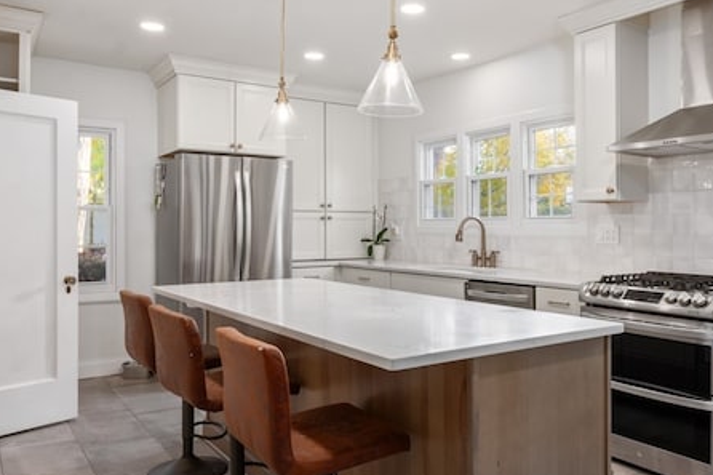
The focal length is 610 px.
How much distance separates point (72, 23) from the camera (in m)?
4.09

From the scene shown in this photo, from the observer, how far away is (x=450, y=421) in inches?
68.0

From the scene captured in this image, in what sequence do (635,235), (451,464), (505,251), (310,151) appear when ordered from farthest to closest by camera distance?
1. (310,151)
2. (505,251)
3. (635,235)
4. (451,464)

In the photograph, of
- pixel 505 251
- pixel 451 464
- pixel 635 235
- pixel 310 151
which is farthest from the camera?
pixel 310 151

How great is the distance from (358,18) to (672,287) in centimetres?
250

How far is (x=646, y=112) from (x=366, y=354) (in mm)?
2897

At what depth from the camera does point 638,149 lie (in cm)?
326

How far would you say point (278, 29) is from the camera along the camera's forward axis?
4171 millimetres

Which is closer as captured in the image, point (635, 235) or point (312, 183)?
point (635, 235)

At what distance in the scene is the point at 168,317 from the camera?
2.41 m

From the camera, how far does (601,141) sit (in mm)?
3577

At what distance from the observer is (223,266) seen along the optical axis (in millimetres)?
4977

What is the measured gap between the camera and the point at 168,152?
16.8ft

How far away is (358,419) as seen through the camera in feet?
6.43

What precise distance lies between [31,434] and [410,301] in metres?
2.61

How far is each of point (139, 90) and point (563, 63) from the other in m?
3.44

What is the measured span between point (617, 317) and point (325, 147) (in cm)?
356

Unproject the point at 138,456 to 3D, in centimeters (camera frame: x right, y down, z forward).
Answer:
(-116, 117, 334)

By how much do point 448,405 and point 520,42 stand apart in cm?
331

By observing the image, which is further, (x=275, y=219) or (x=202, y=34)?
(x=275, y=219)

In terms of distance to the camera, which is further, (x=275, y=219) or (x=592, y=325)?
(x=275, y=219)

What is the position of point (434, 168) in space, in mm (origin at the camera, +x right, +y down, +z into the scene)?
(724, -635, 5554)

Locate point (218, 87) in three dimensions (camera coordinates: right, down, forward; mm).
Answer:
(-1123, -1234, 5082)
